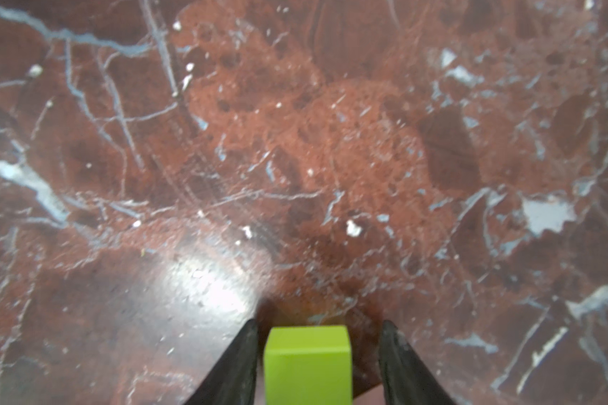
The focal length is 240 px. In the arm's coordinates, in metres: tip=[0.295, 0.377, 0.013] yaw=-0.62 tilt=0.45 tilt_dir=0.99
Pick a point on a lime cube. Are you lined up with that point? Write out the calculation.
Lime cube: pixel (307, 366)
Spot straight below the gripper: (313, 331)
Error right in the image ≈ -0.002 m
Error up in the image ≈ -0.004 m
Image right, in the arm's axes = (cos(yaw), sin(yaw)) = (cos(-0.62), sin(-0.62)) = (0.814, -0.581)
Image up, in the arm's axes = (-sin(yaw), cos(yaw)) = (0.581, 0.814)
Move = error right · image right + error up · image up = -0.002 · (0.814, -0.581) + (-0.004) · (0.581, 0.814) = (-0.004, -0.002) m
New position = tip + move = (0.295, 0.377) + (-0.004, -0.002) = (0.291, 0.375) m
Distance to move = √((-0.004)² + (-0.002)²) = 0.004 m
Lined up (within 0.02 m)? 0.004 < 0.02, so yes
